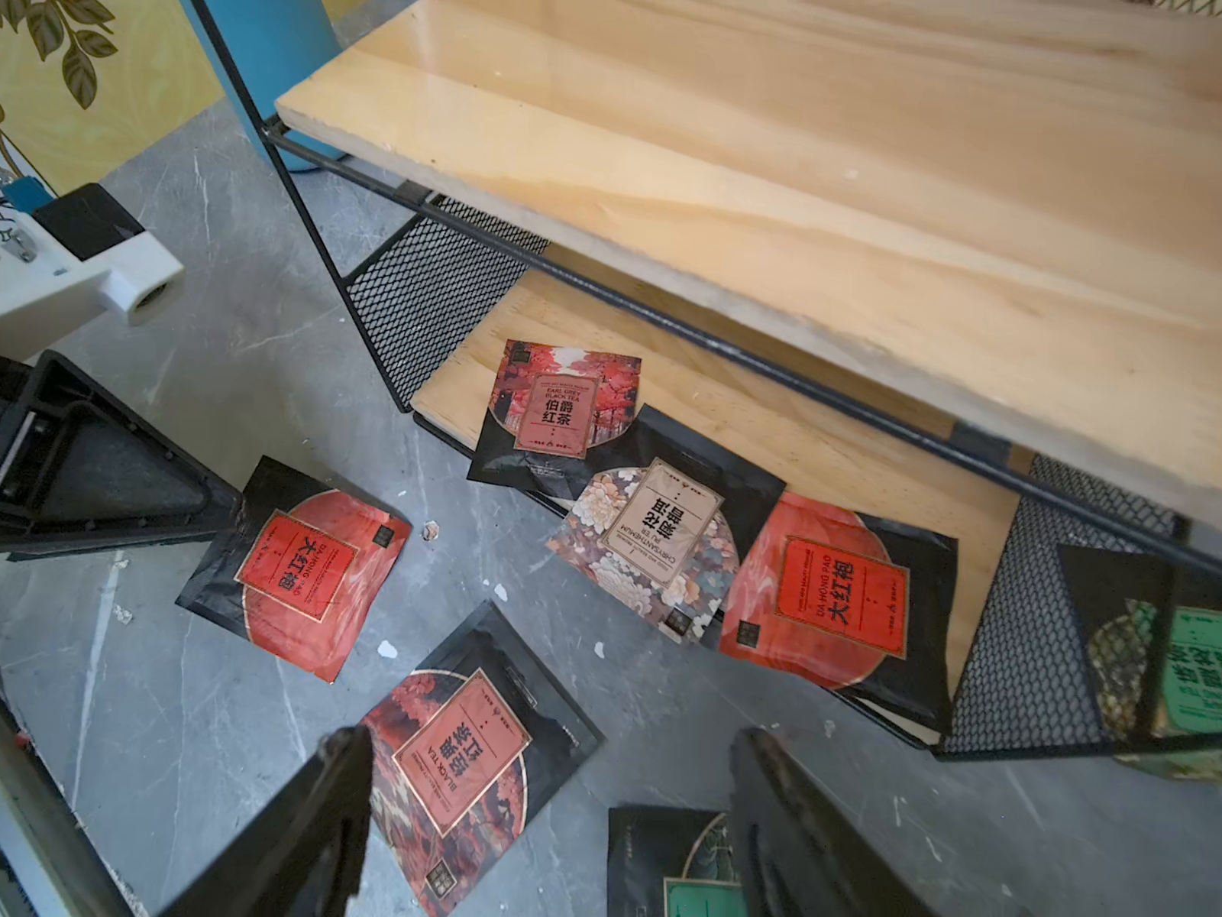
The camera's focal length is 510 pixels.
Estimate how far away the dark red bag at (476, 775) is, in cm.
21.4
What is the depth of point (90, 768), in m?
0.24
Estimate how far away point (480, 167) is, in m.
0.14
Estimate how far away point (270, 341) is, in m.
0.35
